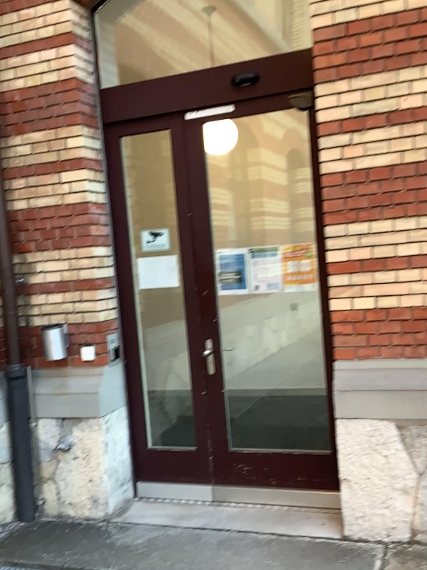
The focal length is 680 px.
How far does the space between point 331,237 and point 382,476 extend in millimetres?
1354

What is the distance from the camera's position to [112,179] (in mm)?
4640

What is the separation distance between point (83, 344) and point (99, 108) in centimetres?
157

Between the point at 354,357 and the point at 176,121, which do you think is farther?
the point at 176,121

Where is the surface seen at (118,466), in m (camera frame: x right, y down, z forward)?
(-0.65, 1.24, 4.63)

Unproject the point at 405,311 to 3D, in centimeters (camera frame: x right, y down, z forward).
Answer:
(105, 15, 376)

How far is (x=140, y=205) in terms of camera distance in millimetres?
4689

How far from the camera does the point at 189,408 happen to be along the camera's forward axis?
4.60 meters

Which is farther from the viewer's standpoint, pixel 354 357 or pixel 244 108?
pixel 244 108

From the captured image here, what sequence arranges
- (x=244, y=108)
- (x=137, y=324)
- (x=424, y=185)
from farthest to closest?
(x=137, y=324) → (x=244, y=108) → (x=424, y=185)

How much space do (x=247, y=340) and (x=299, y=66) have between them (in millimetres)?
1722

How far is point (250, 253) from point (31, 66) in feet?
6.15

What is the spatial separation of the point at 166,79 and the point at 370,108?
146cm

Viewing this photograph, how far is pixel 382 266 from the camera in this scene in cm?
378

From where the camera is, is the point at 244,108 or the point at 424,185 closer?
the point at 424,185

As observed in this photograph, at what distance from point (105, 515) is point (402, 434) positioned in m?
1.99

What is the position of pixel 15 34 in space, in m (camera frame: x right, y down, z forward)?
(-1.29, -1.64, 4.49)

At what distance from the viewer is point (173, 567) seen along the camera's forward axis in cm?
365

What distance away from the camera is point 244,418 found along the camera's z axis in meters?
4.47

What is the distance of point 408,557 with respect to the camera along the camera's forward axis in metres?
3.54

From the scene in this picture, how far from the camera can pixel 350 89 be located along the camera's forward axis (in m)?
3.78

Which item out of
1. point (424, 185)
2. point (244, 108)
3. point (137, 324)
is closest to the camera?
point (424, 185)

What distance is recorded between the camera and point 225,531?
403 cm
